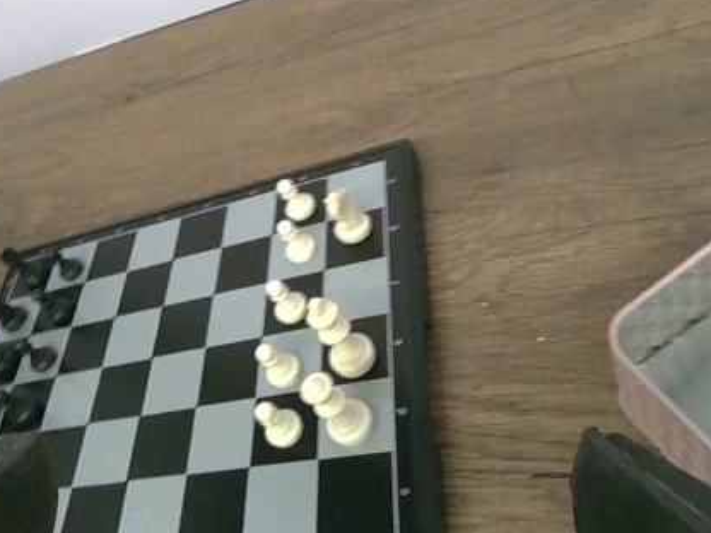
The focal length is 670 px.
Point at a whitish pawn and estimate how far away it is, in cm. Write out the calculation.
Pixel: (298, 200)
Edge pixels: (275, 189), (312, 214)
Size in the image = √((312 − 275)² + (214 − 189)²) = 45 px
Actual size ≈ 2.4 cm
Distance from the camera = focal length × actual size / size in the image = 670 × 2.4 / 45 = 35.7 cm
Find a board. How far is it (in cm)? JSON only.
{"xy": [199, 532], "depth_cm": 27.4}
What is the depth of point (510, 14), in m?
0.415
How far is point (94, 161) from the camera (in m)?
0.519
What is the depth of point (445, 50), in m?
0.420
